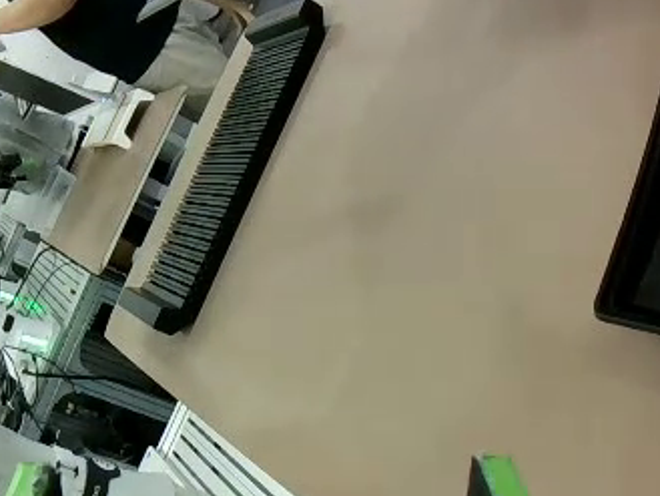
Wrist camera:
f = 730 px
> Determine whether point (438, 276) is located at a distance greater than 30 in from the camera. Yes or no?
No.
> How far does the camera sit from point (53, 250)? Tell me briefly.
From the lens, point (53, 250) is about 100.0 in away.
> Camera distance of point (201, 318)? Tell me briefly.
The depth at point (201, 318) is 34.6 in.
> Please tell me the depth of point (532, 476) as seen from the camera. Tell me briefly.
Point (532, 476) appears at a camera distance of 16.4 in.
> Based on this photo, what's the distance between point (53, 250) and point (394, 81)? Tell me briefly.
The 3D distance between point (53, 250) and point (394, 81) comes to 82.7 in.
